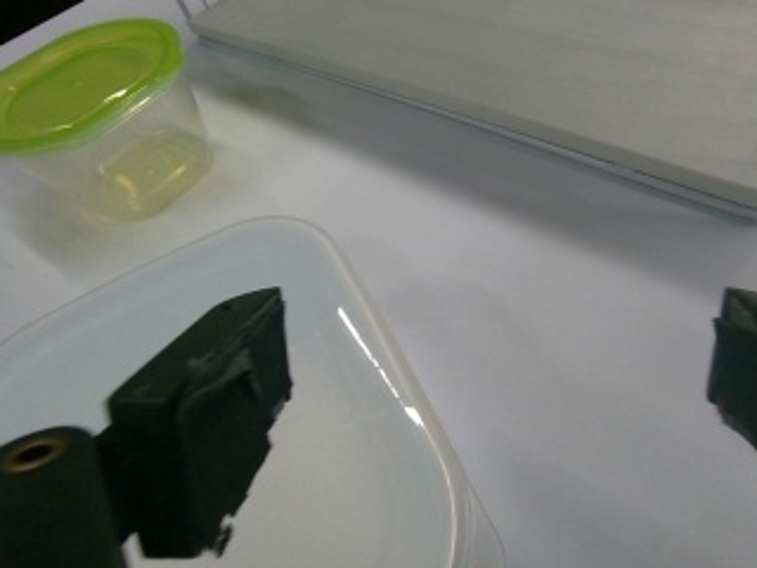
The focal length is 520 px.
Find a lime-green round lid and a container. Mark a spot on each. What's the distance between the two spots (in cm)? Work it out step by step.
Lime-green round lid: pixel (57, 98), depth ≈ 23.5 cm
Container: pixel (86, 112), depth ≈ 22.1 cm
Gap in the image plane ≈ 2.6 cm
Depth gap = 23.5 − 22.1 = 1.4 cm
Distance = √(gap in the image plane² + depth gap²) = √(2.6² + 1.4²) = 3.0 cm
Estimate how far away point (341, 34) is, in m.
0.31
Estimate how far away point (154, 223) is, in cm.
26.6
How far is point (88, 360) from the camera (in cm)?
22.1
